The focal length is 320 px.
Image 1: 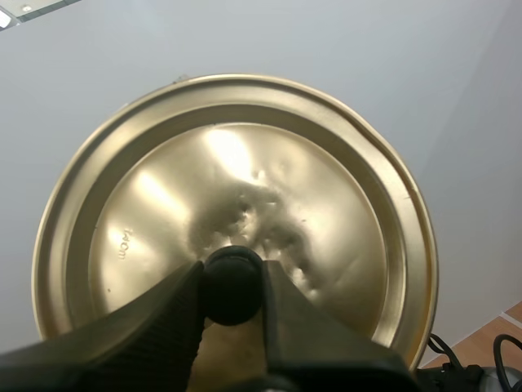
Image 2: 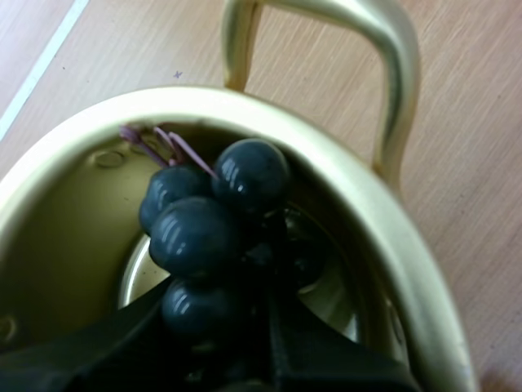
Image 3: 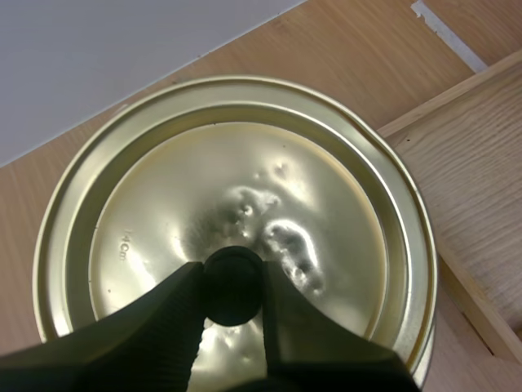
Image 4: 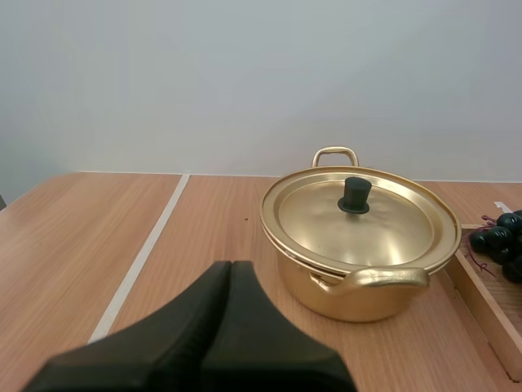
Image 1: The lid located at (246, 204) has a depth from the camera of 14.6 centimetres.
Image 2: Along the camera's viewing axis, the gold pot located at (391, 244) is 6.5 centimetres out.
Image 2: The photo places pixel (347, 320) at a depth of 12.9 centimetres.
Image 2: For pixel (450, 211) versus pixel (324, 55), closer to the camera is pixel (450, 211).
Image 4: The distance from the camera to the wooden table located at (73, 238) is 36.0 centimetres.
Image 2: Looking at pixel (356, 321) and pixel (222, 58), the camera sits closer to pixel (356, 321).
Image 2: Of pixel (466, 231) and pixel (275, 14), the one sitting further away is pixel (275, 14).
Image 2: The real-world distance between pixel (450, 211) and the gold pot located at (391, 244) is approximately 8.0 centimetres.
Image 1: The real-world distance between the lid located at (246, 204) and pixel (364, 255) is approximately 6.0 centimetres.
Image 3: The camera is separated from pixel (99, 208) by 14.6 centimetres.
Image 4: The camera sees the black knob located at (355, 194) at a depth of 26.5 centimetres.
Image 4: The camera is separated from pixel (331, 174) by 34.4 centimetres.
